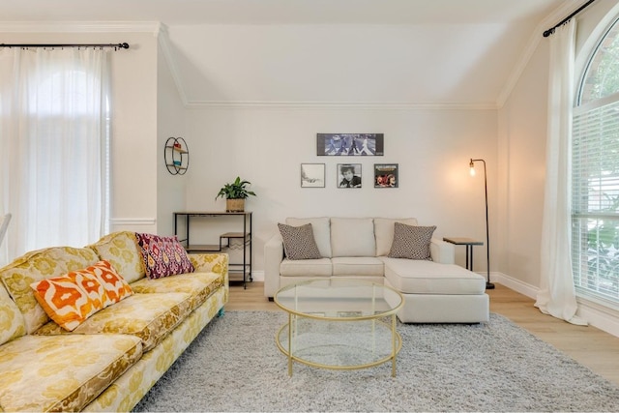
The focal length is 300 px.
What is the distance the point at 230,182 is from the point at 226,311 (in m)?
1.87

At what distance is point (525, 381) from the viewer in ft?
5.87

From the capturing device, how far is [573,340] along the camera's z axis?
2342 millimetres

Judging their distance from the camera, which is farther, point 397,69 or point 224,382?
point 397,69

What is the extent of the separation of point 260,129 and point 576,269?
12.8 feet

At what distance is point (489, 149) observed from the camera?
13.6 ft

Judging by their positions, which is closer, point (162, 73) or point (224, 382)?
point (224, 382)

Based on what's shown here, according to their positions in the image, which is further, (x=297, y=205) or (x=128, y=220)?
(x=297, y=205)

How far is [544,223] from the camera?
3.00 metres

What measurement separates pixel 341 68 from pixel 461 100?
1749 mm

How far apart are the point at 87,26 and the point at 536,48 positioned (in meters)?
5.04

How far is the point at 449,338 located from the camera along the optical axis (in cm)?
238

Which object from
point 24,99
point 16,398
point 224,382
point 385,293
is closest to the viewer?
point 16,398

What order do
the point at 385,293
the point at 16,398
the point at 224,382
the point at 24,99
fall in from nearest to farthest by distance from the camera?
the point at 16,398 → the point at 224,382 → the point at 385,293 → the point at 24,99

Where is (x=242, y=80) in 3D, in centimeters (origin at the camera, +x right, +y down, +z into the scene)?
(-87, -163, 384)

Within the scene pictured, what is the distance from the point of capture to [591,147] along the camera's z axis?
272 cm

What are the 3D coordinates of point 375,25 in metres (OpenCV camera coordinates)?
(0.75, -2.04, 3.34)

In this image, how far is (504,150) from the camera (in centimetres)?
400

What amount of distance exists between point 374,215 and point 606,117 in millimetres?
2474

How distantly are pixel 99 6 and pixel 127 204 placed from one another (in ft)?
6.69

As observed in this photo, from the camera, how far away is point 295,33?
11.1ft

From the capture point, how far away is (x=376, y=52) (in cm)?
354

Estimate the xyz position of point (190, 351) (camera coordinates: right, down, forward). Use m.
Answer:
(-0.86, 1.04, 2.13)
